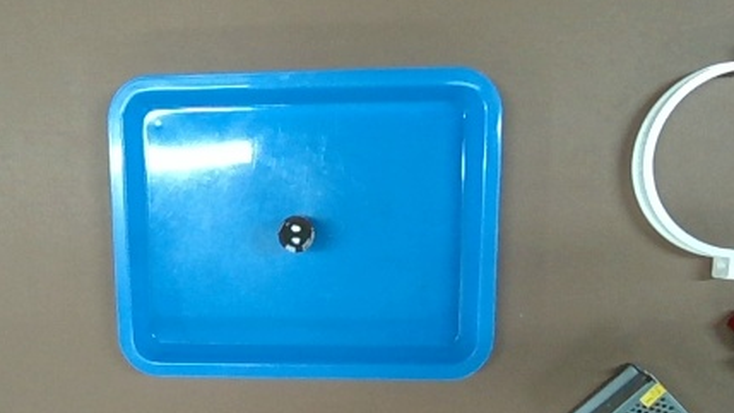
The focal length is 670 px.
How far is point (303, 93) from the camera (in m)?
0.563
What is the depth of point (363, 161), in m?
0.585
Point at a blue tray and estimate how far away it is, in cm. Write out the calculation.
Pixel: (168, 221)
Edges: (113, 224), (498, 224)
Size in the image = 498 - 113 = 385 px
True size ~ 33.1 cm
Distance from the camera = focal length * true size / size in the image = 670 * 33.1 / 385 = 57.6 cm
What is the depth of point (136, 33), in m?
0.582
